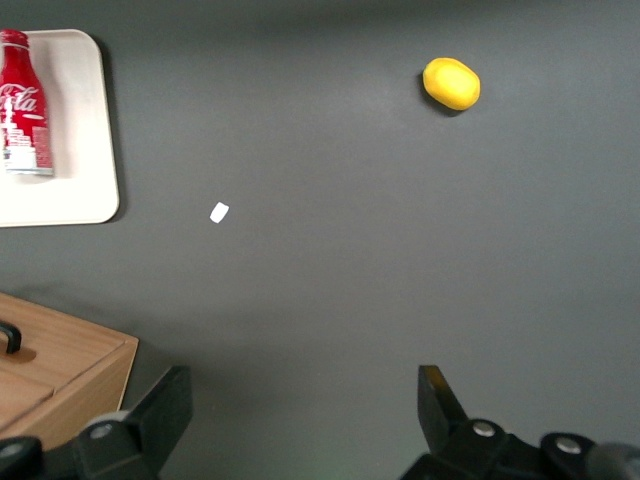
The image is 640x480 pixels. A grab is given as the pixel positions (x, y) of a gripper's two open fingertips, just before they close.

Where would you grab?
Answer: [[431, 110], [462, 59]]

